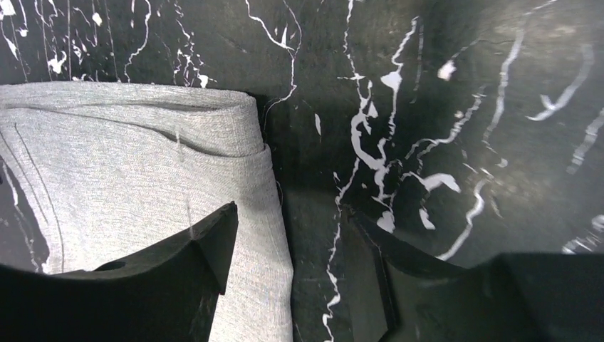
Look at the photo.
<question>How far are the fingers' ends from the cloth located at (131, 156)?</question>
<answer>About 11.9 centimeters.</answer>
